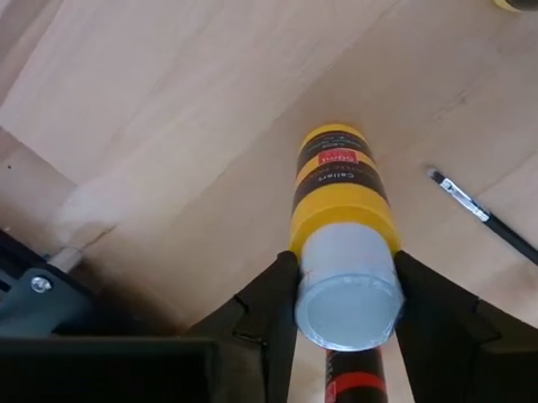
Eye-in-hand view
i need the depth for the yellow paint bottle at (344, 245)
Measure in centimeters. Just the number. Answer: 9.1
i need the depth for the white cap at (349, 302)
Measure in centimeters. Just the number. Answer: 8.5
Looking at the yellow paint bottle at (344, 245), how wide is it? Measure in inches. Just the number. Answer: 1.2
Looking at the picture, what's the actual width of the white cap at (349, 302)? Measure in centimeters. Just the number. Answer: 2.4
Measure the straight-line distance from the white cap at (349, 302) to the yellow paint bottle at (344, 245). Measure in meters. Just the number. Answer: 0.014
